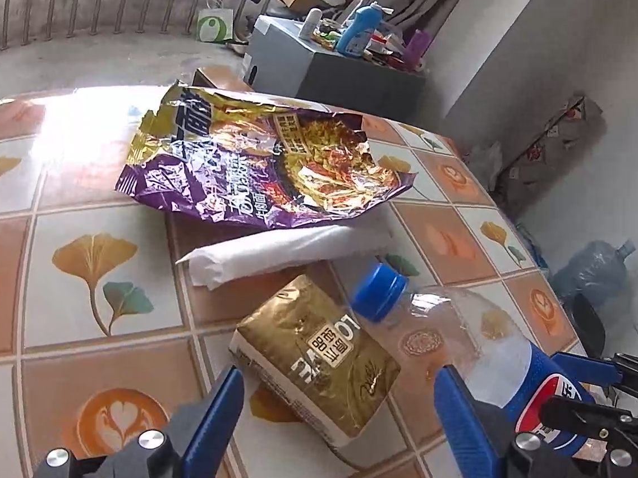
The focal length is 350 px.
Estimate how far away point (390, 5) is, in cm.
102.0
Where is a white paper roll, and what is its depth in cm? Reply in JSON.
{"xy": [278, 252], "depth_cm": 17.6}
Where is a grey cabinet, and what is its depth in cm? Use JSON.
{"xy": [334, 67], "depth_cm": 84.4}
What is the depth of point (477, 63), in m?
1.01
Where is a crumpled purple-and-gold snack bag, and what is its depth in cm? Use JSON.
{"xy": [267, 162], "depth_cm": 25.9}
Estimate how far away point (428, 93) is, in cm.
121.0
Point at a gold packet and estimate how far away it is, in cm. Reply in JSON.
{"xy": [324, 359], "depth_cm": 15.3}
